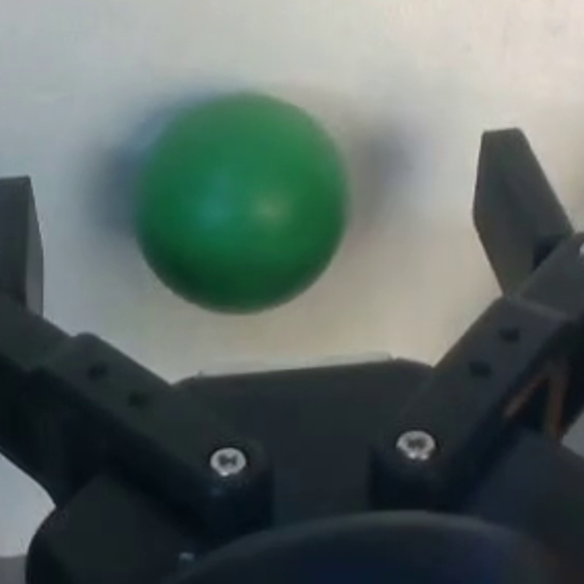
(1) I'm about to grab the ball seen at (244, 201). How wide is it?
Options: 1.7 inches | 1.0 inches | 4.5 inches | 2.8 inches
Solution: 1.7 inches
